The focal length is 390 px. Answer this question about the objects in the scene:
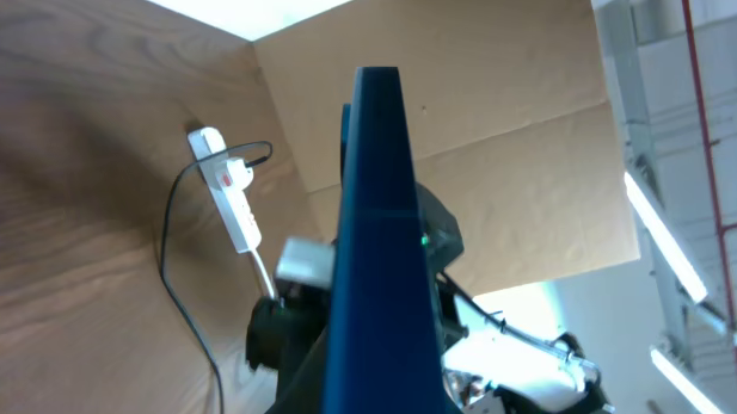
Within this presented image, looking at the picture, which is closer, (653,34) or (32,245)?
(32,245)

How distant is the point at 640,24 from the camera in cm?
286.6

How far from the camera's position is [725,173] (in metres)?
2.746

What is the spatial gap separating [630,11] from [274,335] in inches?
143.19

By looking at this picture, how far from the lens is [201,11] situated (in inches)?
28.56

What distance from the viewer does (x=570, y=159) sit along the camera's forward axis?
3.077 ft

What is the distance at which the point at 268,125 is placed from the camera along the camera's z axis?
939mm

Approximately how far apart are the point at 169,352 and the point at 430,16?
84.7 centimetres

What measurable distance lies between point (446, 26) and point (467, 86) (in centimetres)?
14.6

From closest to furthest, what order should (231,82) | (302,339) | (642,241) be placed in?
(302,339) < (231,82) < (642,241)

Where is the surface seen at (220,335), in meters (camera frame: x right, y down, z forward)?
(-0.206, 0.180, 0.541)

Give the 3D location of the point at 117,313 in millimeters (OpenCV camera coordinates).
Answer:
(-255, 108, 394)

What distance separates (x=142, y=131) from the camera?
1.669ft

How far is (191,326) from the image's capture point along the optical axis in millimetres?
490

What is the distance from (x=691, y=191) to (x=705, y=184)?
10.0cm

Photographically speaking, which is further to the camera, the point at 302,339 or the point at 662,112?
the point at 662,112

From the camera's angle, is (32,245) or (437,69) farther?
(437,69)

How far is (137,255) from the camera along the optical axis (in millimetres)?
441

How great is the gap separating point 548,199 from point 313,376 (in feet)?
3.345

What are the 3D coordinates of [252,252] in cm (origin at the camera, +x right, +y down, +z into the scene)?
(-20.2, 7.9, 67.9)

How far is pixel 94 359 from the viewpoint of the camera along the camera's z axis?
356 mm

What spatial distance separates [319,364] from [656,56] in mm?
3537

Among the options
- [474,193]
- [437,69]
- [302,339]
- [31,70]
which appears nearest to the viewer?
[302,339]
